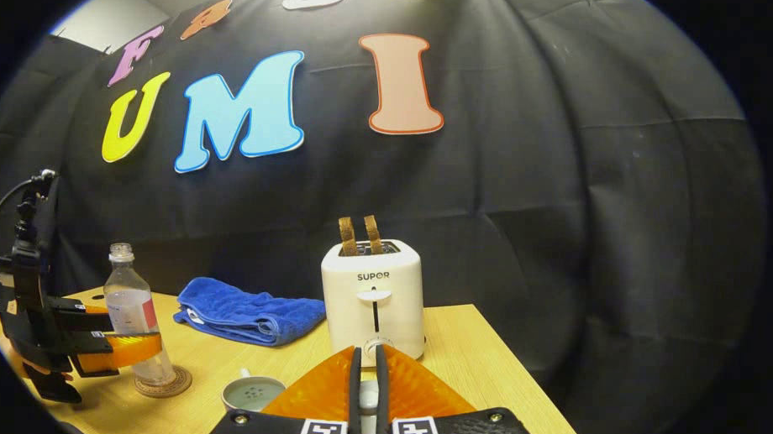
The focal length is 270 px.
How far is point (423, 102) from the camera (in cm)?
51.3
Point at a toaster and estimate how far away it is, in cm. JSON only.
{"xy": [373, 282], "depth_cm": 29.0}
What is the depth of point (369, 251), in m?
0.389
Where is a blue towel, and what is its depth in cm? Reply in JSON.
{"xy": [265, 320], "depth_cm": 38.7}
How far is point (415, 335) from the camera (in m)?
0.306
